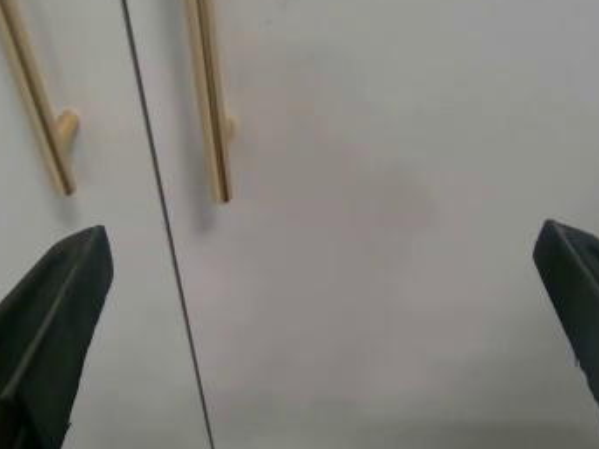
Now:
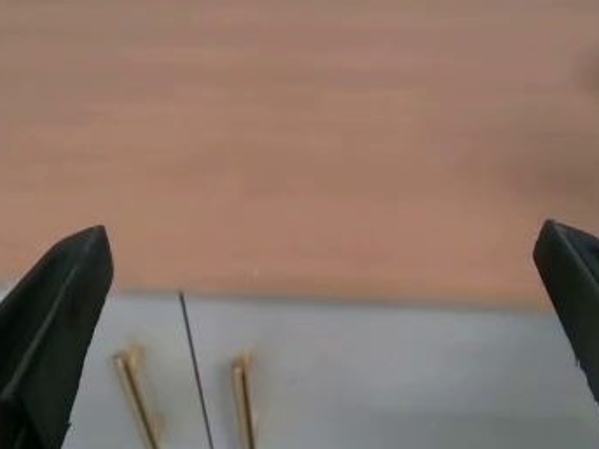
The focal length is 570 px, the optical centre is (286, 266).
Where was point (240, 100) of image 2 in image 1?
out of view
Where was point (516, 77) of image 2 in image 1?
out of view
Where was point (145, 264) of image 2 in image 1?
out of view
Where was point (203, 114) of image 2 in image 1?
out of view
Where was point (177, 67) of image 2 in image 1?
out of view
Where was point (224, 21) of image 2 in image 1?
out of view
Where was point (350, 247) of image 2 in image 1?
out of view
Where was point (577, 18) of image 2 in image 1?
out of view
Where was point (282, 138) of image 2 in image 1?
out of view
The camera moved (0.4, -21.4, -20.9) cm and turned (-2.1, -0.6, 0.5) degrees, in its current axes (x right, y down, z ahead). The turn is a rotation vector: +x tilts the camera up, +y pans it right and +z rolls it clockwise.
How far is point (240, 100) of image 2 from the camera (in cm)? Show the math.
Match in image 1: out of view, so can't triangulate
Depth ≈ 48.8 cm
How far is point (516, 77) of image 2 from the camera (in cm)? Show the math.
Match in image 1: out of view, so can't triangulate
Depth ≈ 52.7 cm
